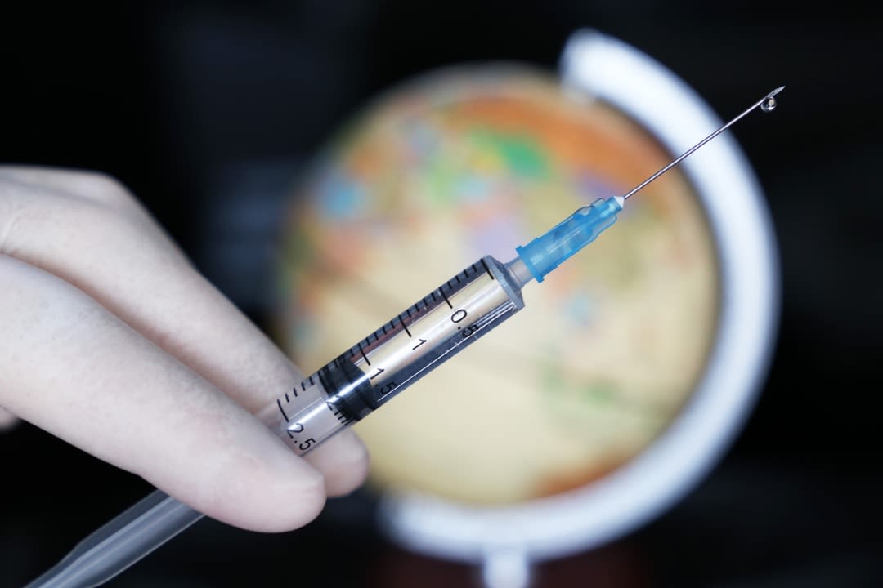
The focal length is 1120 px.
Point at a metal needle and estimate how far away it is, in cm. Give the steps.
Location: (762, 103)
Endpoints: (622, 198), (783, 87)
Size in pixels = sqrt((783 - 622)**2 + (198 - 87)**2) = 196 px
Physical size ~ 3.0 cm
Distance from the camera = focal length * physical size / size in pixels = 1120 * 3.0 / 196 = 17.1 cm
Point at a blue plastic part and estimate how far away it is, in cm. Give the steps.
Location: (569, 236)
Endpoints: (526, 265), (620, 199)
Size in pixels = sqrt((620 - 526)**2 + (265 - 199)**2) = 115 px
Physical size ~ 1.9 cm
Distance from the camera = focal length * physical size / size in pixels = 1120 * 1.9 / 115 = 18.5 cm
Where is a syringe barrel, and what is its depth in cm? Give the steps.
Location: (396, 354)
Endpoints: (277, 434), (516, 278)
Size in pixels = sqrt((516 - 277)**2 + (434 - 278)**2) = 285 px
Physical size ~ 4.8 cm
Distance from the camera = focal length * physical size / size in pixels = 1120 * 4.8 / 285 = 18.9 cm
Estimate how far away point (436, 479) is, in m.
0.28
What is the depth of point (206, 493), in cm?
17.8
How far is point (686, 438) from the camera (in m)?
0.27
